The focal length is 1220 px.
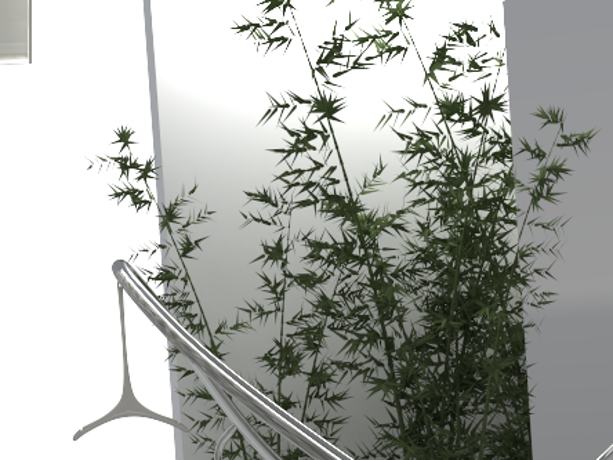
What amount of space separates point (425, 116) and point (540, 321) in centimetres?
284

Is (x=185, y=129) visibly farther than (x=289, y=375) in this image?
Yes

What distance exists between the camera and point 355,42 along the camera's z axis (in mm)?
7946

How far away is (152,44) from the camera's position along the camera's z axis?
772 cm

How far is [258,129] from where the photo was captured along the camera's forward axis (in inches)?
305

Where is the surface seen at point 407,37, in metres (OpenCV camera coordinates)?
(0.64, -1.21, 8.02)

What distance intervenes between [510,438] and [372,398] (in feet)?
3.36

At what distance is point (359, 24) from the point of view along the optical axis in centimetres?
796

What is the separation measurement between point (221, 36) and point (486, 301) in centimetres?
232

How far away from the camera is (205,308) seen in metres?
7.58

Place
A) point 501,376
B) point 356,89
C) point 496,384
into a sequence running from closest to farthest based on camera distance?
point 496,384
point 501,376
point 356,89

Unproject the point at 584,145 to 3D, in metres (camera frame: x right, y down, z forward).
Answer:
(0.95, -0.28, 4.31)

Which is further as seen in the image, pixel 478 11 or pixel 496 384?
pixel 478 11

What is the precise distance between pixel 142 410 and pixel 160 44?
3.80 m

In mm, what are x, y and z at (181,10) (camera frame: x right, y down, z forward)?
(-780, -1355, 7710)

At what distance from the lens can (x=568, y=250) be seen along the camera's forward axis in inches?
176

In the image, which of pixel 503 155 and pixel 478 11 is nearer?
pixel 503 155

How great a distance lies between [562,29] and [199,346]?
1.81 meters

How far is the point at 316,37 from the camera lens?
7.89 m

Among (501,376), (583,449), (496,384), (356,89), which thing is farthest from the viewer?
(356,89)

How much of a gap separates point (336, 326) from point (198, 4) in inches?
86.0

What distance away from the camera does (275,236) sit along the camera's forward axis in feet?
25.3

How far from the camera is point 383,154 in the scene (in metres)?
7.92
